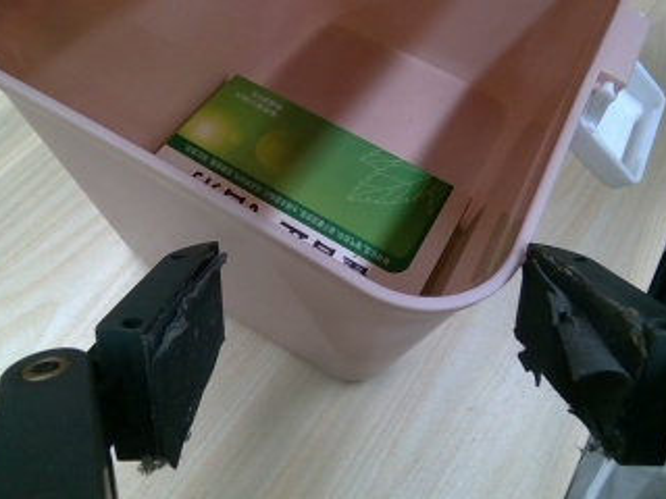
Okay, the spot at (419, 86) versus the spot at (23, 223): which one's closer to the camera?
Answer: The spot at (23, 223).
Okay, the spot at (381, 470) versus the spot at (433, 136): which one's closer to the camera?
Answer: The spot at (381, 470).
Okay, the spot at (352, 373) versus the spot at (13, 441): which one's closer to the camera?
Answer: The spot at (13, 441).
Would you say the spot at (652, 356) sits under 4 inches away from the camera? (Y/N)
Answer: Y.
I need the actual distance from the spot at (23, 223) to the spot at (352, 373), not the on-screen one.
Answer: 7.2 inches.
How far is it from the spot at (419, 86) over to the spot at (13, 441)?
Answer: 11.3 inches.
